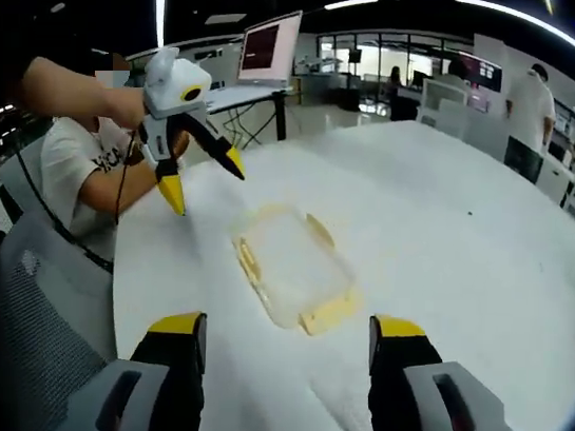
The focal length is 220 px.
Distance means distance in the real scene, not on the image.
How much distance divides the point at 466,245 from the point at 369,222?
17.4cm

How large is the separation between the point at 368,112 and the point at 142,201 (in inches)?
184.65

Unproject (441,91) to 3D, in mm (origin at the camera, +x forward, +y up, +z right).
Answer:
(1450, 1140, 1413)

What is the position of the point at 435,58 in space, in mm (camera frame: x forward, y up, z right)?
(3067, 3333, 3147)

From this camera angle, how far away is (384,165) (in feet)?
1.575

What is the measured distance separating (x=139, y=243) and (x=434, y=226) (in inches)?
18.86

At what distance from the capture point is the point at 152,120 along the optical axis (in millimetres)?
221

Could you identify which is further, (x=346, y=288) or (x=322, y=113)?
(x=322, y=113)

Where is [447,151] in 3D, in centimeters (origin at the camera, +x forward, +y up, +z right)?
(59.5, 22.0, 54.4)

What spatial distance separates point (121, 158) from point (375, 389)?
0.751m

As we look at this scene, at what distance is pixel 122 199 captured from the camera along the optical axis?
380 millimetres

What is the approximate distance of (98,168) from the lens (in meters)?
0.376

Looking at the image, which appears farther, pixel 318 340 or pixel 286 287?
pixel 286 287

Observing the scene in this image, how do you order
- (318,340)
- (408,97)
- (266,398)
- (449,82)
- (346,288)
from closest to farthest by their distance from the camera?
(266,398) < (318,340) < (346,288) < (449,82) < (408,97)

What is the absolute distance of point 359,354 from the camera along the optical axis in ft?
0.572

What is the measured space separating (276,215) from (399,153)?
421 mm

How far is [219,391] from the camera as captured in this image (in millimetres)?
148

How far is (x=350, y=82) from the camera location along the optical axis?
4.107 m

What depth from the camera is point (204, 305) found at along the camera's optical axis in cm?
22.4

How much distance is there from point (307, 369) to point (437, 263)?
217mm

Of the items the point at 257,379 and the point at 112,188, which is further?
the point at 112,188

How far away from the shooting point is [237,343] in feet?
0.622

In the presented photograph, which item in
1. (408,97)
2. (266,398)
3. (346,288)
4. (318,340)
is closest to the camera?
(266,398)
